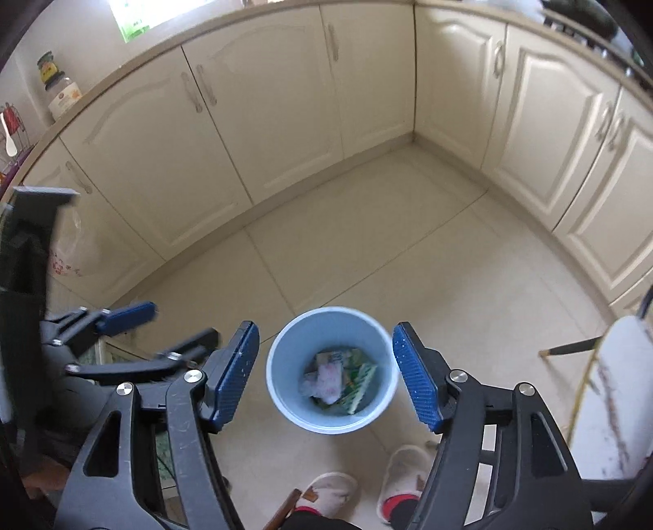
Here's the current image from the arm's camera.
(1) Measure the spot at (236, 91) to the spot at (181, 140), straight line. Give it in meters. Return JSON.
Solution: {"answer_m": 0.208}
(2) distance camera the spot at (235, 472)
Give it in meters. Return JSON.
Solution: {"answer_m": 0.451}
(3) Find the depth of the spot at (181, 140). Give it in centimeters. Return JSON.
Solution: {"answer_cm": 56.6}
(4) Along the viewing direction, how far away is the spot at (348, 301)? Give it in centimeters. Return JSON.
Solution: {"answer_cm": 68.9}
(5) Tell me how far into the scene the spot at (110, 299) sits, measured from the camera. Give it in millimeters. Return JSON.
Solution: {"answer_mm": 744}
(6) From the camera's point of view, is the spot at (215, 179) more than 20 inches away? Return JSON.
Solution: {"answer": true}
